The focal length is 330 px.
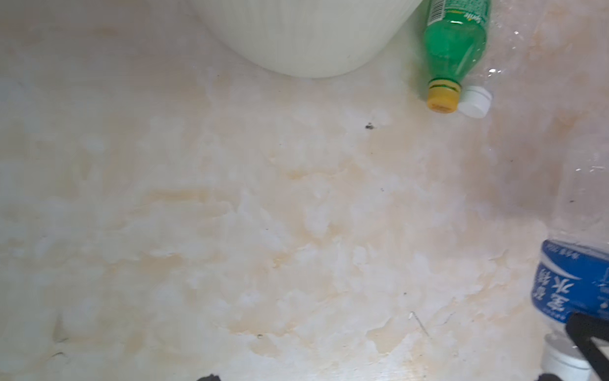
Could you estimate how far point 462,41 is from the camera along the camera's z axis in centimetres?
28.3

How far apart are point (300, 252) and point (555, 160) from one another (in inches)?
12.19

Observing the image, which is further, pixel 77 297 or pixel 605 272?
pixel 77 297

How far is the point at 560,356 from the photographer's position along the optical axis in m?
0.186

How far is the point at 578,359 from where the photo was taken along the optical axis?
0.593 feet

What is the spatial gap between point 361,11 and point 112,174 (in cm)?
22.7

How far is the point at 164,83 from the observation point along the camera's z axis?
31.1 centimetres

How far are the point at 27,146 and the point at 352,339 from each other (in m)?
0.295

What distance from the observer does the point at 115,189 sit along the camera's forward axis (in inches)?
11.85

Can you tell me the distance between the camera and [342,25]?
226mm

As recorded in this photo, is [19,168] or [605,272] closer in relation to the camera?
[605,272]

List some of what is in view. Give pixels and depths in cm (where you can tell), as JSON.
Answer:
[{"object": "green bottle", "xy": [454, 30], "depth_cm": 28.3}, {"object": "unlabelled clear bottle", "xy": [508, 45]}]

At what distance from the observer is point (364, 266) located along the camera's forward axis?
0.310 metres

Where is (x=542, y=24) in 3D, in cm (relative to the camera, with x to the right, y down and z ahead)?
(28.4, -18.7, 35.0)

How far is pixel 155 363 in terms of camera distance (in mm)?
291

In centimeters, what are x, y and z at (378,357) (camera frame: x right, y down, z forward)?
(7.3, 15.1, 30.3)

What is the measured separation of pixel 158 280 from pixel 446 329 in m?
0.269

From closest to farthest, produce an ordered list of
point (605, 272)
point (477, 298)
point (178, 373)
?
point (605, 272) → point (178, 373) → point (477, 298)
